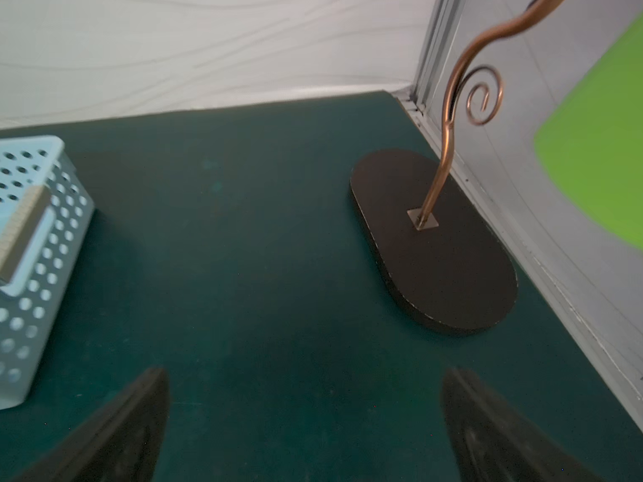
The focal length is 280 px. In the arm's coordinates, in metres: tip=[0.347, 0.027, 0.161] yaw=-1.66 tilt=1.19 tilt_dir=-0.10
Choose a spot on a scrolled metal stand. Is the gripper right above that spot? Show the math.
Scrolled metal stand: pixel (433, 239)
Spot straight below the gripper: (301, 444)
Offset right in the image ≈ 0.140 m
Offset up in the image ≈ 0.165 m
Image right, in the arm's axes = (cos(yaw), sin(yaw)) = (cos(-1.66), sin(-1.66)) = (-0.089, -0.996)
Image up, in the arm's axes = (-sin(yaw), cos(yaw)) = (0.996, -0.089)
Move = offset right × image right + offset up × image up = 0.140 × (-0.089, -0.996) + 0.165 × (0.996, -0.089) = (0.152, -0.154) m
Target = tip + move = (0.347, 0.027) + (0.152, -0.154) = (0.499, -0.127) m
Distance to move = √(0.152² + (-0.154)²) = 0.216 m
Lined up (within 0.02 m)? 0.216 ≥ 0.02, so no
